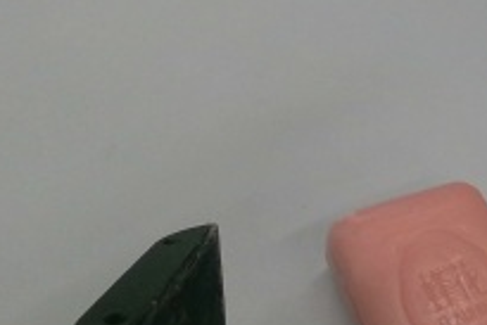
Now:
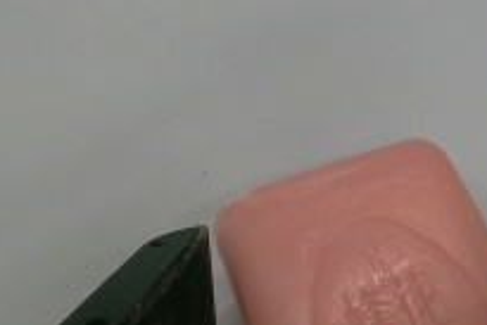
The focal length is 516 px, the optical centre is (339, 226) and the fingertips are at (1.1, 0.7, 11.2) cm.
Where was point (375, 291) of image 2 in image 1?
[439, 273]
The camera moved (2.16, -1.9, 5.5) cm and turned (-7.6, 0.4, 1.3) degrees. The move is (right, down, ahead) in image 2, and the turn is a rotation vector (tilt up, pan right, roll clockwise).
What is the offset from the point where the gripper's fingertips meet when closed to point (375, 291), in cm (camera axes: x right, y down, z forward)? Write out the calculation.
Same point in image 1: (439, 273)
Lens distortion: small
Without the rotation = (439, 273) rotated by (7.6, -0.4, -1.3) degrees = (435, 202)
Shift in y = 202 − 291 = -89 px
Pixels from centre = 202 − 226 = -24 px
Depth = (focal length × move down − pixels from centre × move ahead) ÷ shift = (516 × (-1.9) − (-24) × 5.5) ÷ (-89) = (-980.4 − (-132)) ÷ (-89) = -848.4 ÷ (-89) = 9.5 cm
Right of the camera = (x − centre x) × depth ÷ focal length = (375 − 339) × 9.5 ÷ 516 = 0.7 cm
Down from the camera = (y − centre y) × depth ÷ focal length = (291 − 226) × 9.5 ÷ 516 = 1.2 cm
Offset = (right, down, depth) − fingertips = (0.7, 1.2, 9.5) − (1.1, 0.7, 11.2) = (-0.4, 0.5, -1.7) cm
Is that point where the fingertips would close? yes
